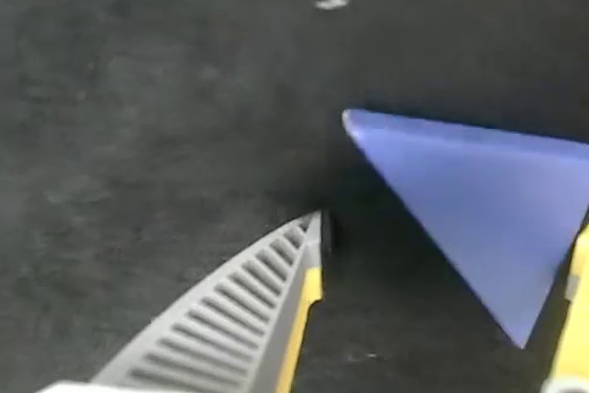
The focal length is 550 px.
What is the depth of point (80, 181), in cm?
10.9
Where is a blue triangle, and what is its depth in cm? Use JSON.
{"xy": [501, 197], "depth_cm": 10.8}
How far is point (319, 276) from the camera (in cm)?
10.8
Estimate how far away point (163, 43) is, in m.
0.096
